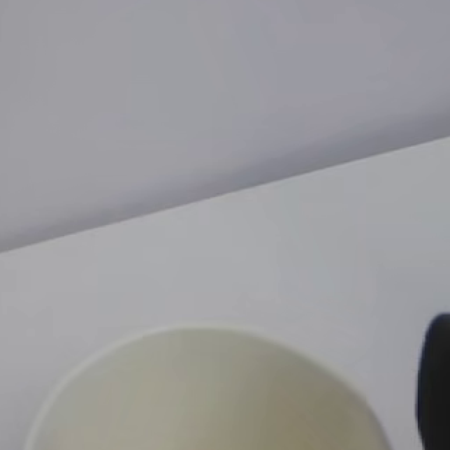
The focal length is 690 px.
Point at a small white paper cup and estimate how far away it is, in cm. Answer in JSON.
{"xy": [213, 432], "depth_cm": 17.9}
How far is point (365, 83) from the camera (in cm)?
43.2
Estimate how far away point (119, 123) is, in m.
0.358
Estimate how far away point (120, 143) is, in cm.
36.3
